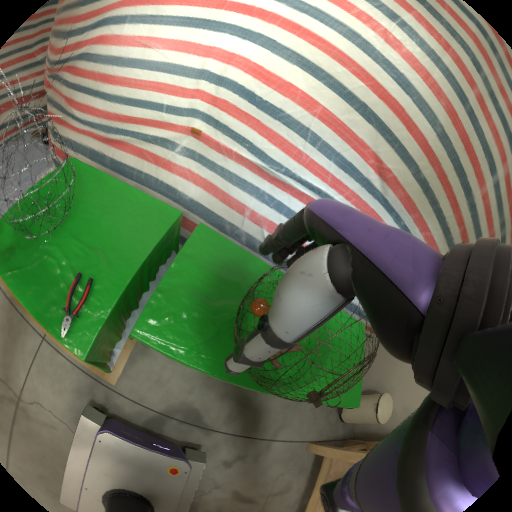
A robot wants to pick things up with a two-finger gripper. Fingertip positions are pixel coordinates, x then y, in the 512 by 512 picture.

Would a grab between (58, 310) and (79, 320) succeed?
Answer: No

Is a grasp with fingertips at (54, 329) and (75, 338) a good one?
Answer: No

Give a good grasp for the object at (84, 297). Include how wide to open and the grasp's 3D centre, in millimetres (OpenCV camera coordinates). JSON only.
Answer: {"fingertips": [[63, 294], [85, 310]], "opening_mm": 88, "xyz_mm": [-524, 134, 390]}

